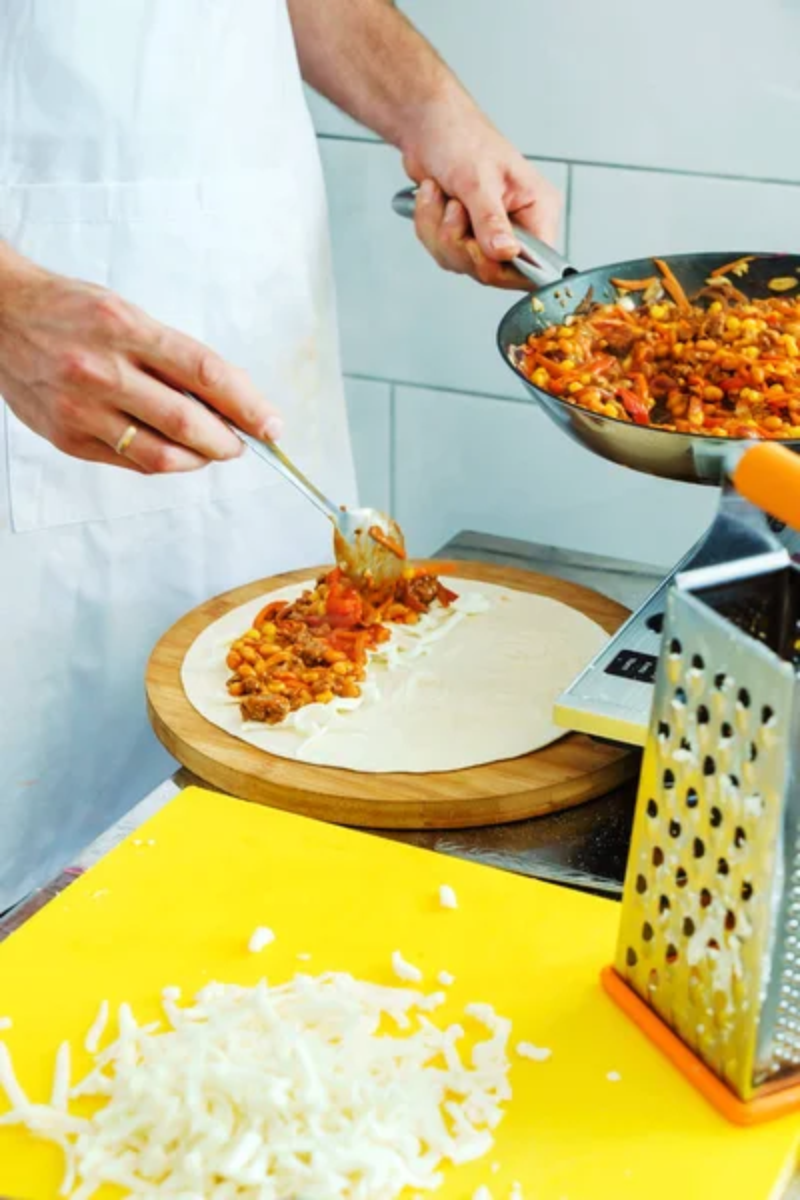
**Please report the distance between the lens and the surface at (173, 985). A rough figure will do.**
Approximately 1.2 metres.

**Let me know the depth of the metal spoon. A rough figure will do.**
Approximately 1.5 metres.

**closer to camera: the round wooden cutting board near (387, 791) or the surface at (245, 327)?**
The round wooden cutting board near (387, 791).

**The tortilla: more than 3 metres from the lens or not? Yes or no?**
No.

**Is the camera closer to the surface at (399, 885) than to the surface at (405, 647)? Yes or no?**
Yes.

